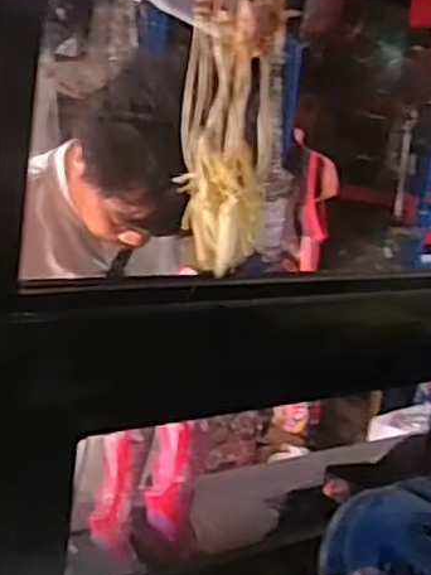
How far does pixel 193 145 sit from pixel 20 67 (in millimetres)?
155

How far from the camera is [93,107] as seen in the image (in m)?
0.94

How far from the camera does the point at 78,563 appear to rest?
0.71 metres

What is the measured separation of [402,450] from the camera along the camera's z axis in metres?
1.10

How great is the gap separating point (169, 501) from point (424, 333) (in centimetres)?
29.4

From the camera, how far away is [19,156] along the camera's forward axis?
454mm

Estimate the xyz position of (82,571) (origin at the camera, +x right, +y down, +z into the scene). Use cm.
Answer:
(-12.0, 24.8, 70.1)

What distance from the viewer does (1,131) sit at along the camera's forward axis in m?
0.44

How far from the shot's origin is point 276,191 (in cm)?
257.9

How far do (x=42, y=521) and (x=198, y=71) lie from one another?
12.61 inches

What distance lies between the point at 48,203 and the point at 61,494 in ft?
1.99

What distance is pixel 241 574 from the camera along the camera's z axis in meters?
0.69

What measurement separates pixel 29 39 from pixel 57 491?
0.30 metres

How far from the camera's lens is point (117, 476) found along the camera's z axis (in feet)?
2.38

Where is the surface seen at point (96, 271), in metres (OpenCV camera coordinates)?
(-0.168, -0.023, 1.073)

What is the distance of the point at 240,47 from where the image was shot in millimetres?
342

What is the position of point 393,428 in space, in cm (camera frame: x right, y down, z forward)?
(29.9, 23.5, 142.2)
